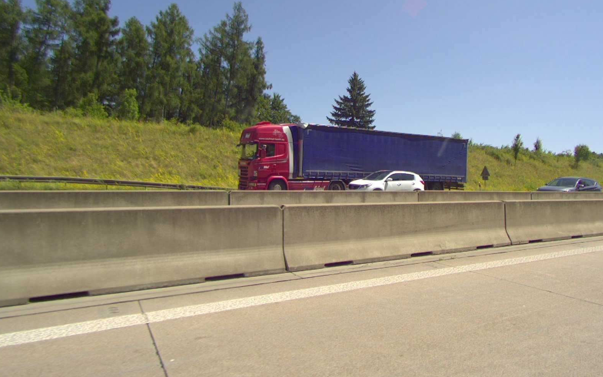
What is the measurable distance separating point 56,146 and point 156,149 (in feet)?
21.1

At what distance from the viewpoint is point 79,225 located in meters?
4.84

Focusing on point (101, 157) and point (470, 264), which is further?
point (101, 157)

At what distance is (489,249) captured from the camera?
8005 mm

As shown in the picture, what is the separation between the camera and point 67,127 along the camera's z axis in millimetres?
29054

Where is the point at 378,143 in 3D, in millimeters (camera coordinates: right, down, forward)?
(4741, -2674, 22969)

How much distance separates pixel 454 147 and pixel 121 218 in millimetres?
25205

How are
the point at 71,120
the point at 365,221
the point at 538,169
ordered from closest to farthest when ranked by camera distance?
the point at 365,221, the point at 71,120, the point at 538,169

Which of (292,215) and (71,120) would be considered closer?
(292,215)

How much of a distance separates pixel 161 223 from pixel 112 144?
2684 centimetres

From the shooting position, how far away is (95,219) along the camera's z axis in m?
4.92

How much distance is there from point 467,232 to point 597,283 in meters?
3.05

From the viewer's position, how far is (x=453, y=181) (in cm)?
2676

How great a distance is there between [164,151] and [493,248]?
26771mm

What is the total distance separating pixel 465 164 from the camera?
27.0 meters

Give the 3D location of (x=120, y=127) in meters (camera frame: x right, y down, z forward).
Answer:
(-14.67, -4.78, 31.10)

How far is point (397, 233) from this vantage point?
292 inches

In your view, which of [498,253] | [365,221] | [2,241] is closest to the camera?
[2,241]

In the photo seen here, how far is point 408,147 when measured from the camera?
24.1 metres

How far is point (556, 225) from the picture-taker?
1019 cm

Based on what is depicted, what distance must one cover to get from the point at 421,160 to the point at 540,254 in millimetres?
17657

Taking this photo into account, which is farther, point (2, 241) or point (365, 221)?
point (365, 221)

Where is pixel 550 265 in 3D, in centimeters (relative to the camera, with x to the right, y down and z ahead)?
(444, 131, 666)
